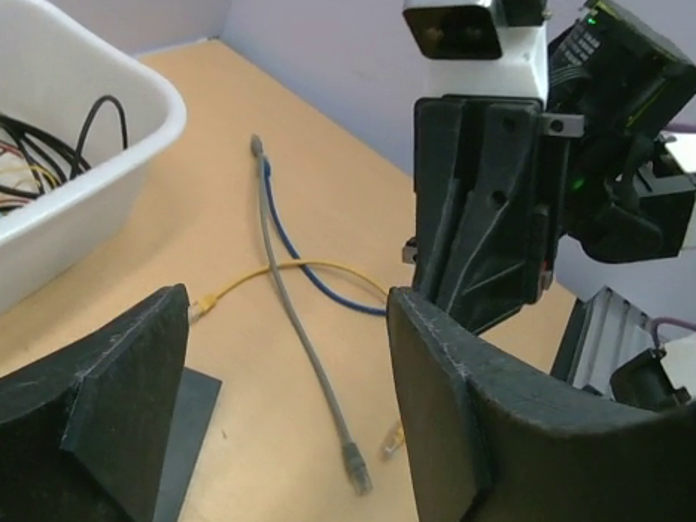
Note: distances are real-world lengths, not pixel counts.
[request] Distance between the point at 40,33 and the point at 60,475 please
[reply] ~604 millimeters
[request] Distance between the point at 471,231 and the point at 501,203 please
[reply] ~20 millimeters
[request] Distance between the point at 322,309 and the point at 364,328 please
[reply] ~50 millimeters
[request] Which one is closer to the lens, the point at 60,475 or the point at 471,231, in this image?
[reply] the point at 60,475
[request] As seen in the photo, which lies farther from the camera: the point at 501,203 or the point at 58,307?
[reply] the point at 58,307
[request] Give the depth of the point at 364,328 relative to the camera.
[reply] ~638 millimeters
[request] In this picture, how far from the camera is the point at 40,33?
[reply] ~551 millimeters
[request] In this picture, how far from the camera is the point at 322,309?
[reply] ~630 millimeters
